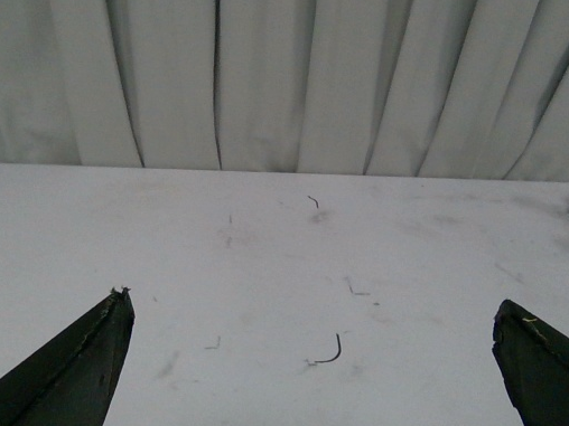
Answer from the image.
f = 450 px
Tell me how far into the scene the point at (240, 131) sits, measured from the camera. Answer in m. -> I'd estimate 0.644 m.
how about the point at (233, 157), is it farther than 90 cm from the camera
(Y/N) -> N
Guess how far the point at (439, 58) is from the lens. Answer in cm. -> That's 58.4 cm.
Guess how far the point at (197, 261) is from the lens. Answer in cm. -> 50.6 cm from the camera.
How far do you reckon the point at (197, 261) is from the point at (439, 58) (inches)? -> Approximately 15.9 in.
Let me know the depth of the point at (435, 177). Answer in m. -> About 0.716 m from the camera.
